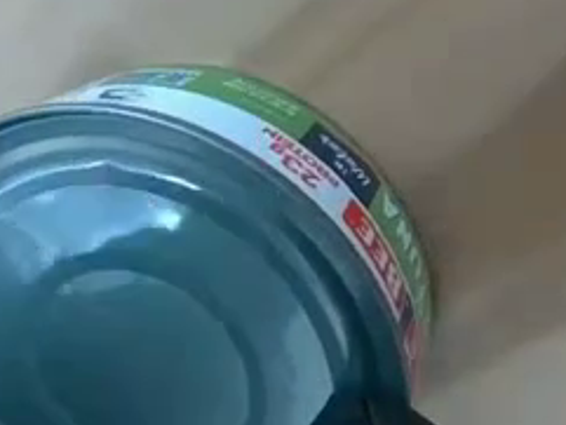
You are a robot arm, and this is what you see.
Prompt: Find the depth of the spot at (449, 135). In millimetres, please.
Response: approximately 118 mm

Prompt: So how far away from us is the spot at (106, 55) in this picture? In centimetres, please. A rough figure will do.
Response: approximately 13 cm

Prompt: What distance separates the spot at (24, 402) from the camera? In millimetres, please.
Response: approximately 127 mm

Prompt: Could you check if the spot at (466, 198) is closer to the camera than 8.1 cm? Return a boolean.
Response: false

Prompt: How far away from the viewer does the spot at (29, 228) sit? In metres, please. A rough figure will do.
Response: approximately 0.11 m

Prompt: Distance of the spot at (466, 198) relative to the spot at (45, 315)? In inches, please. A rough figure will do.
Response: approximately 3 in

